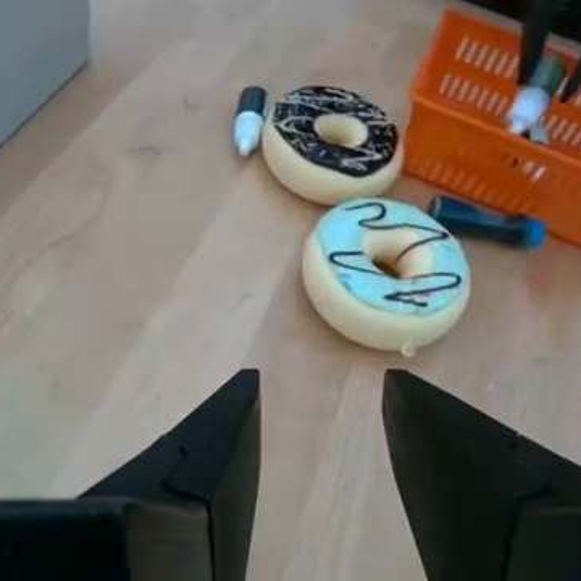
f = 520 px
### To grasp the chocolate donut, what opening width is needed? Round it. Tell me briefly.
Just about 8 cm.

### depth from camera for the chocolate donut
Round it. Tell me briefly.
31 cm from the camera.

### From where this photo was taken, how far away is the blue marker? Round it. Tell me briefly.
29 cm, roughly.

